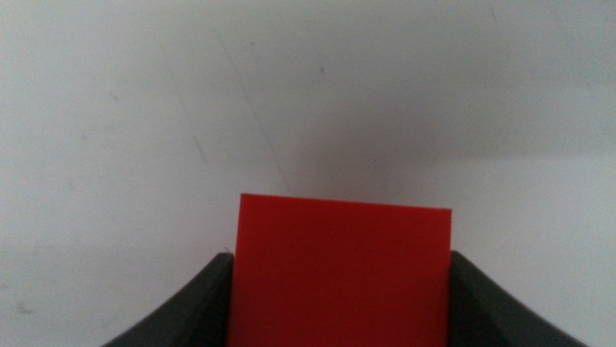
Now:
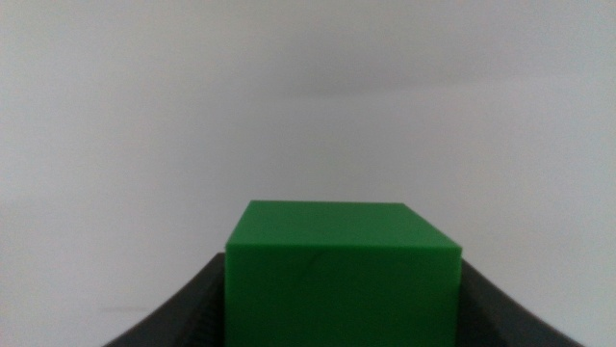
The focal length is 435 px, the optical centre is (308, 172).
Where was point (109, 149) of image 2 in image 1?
out of view
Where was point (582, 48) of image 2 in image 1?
out of view
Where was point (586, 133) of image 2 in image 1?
out of view
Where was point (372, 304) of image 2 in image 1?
moved
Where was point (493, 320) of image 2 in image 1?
on the gripper
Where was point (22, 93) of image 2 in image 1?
out of view
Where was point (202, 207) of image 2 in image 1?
out of view
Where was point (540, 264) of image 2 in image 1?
out of view
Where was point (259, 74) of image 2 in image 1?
out of view
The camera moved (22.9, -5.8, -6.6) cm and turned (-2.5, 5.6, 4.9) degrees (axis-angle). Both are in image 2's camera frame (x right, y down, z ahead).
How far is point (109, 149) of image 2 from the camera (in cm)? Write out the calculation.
Match in image 1: out of view, so can't triangulate
Depth ≈ 25.4 cm
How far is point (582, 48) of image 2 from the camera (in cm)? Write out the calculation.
Match in image 1: out of view, so can't triangulate
Depth ≈ 28.4 cm
